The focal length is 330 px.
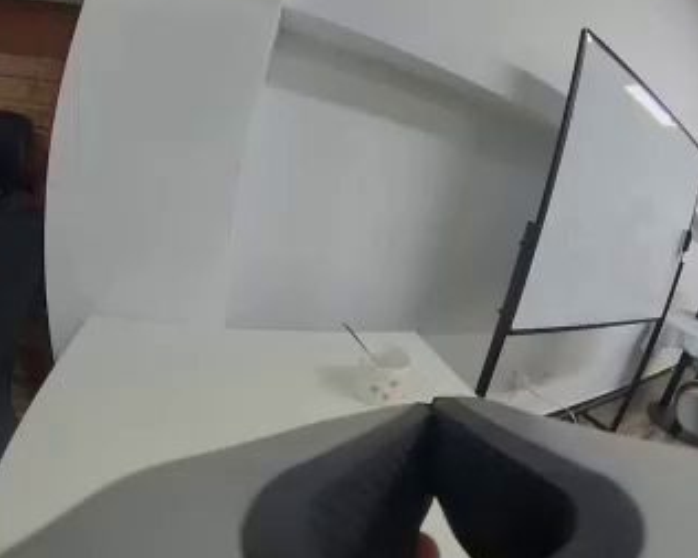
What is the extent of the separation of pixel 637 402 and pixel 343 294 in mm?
2429

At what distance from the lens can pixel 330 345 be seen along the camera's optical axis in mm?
790

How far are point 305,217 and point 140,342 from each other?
0.501 metres

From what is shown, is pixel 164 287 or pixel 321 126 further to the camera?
pixel 321 126

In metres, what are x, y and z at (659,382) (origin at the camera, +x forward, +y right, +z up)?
(2.066, 2.566, -0.978)

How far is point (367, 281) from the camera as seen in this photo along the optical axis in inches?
40.10

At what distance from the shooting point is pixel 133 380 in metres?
0.527

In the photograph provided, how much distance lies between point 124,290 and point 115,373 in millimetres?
225

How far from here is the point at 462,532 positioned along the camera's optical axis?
0.289 feet

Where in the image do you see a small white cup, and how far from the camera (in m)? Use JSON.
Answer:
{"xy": [383, 380], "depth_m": 0.576}

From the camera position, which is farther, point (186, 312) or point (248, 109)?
point (186, 312)

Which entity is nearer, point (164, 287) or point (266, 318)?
point (164, 287)

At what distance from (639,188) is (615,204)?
159 millimetres

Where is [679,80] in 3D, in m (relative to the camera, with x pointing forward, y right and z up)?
(0.933, 1.535, 0.924)

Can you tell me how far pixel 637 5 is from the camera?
0.756m

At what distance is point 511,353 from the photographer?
1.291 meters

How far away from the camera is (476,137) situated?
0.938 meters

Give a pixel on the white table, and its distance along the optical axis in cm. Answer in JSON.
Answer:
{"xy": [171, 391], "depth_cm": 53.2}

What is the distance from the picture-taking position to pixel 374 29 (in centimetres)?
63.3

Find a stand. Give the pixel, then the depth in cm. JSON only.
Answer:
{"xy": [612, 210], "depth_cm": 81.7}
